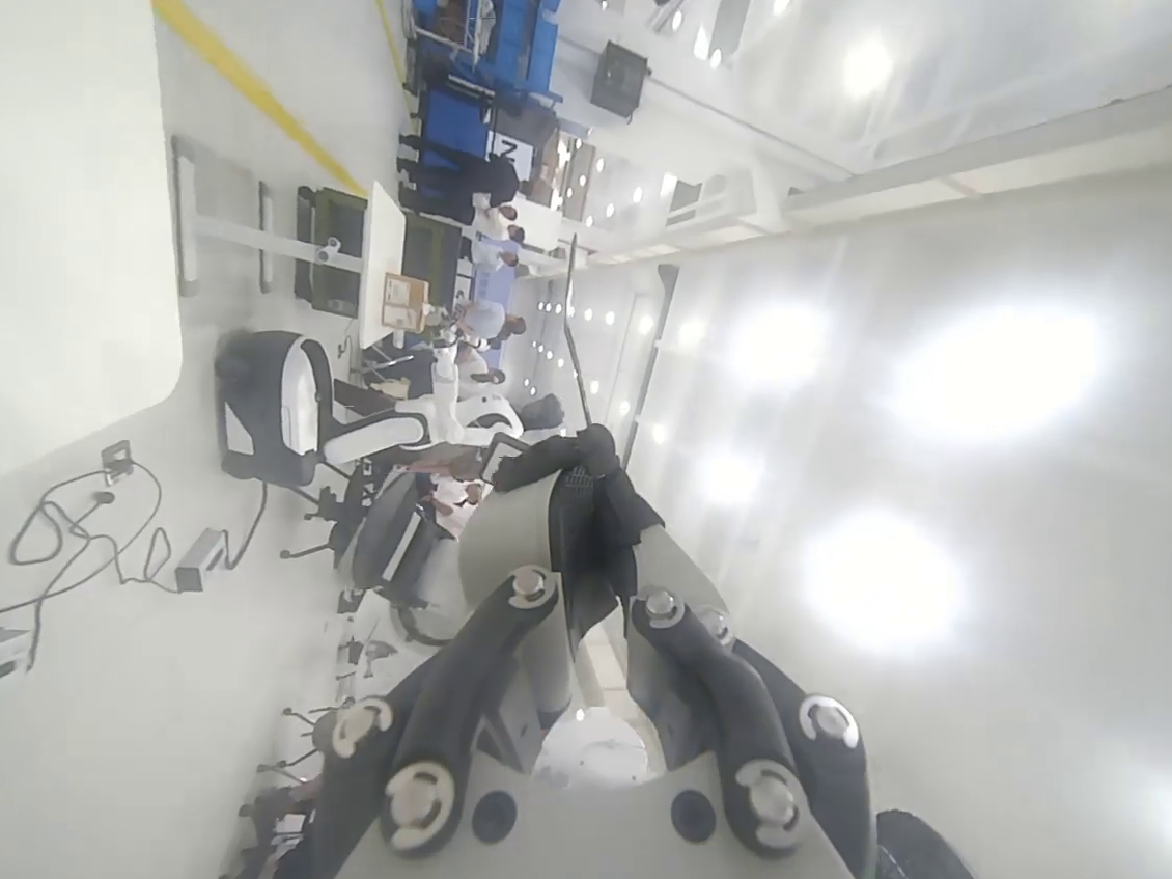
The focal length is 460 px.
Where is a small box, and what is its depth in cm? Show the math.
Position in the image: (403, 294)
Edge pixels: (401, 329), (407, 277)
Apparent size = sqrt((407 - 401)^2 + (329 - 277)^2) = 52 px
Physical size: about 23.7 cm
Depth = focal length * physical size / apparent size = 460 * 23.7 / 52 = 209.7 cm
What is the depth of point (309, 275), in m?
2.769
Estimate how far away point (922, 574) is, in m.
3.963
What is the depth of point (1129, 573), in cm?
311.4
